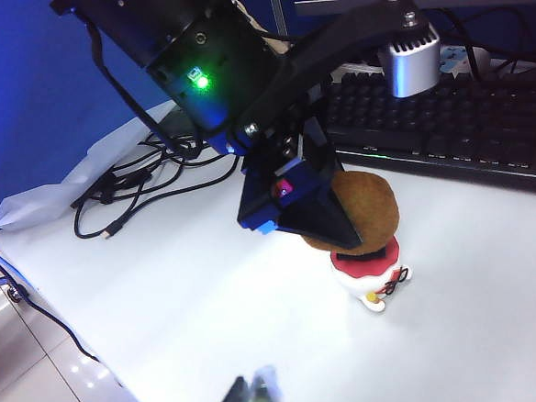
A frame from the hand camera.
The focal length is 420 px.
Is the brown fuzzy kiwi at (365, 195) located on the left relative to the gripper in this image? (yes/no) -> No.
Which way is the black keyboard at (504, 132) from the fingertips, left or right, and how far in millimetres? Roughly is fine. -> 199 mm to the right.
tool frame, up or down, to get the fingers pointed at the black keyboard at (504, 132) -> Down.
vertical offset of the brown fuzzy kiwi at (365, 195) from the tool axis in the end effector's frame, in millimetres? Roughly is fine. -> 46 mm down.
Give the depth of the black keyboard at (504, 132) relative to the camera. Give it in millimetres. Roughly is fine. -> Roughly 382 mm.
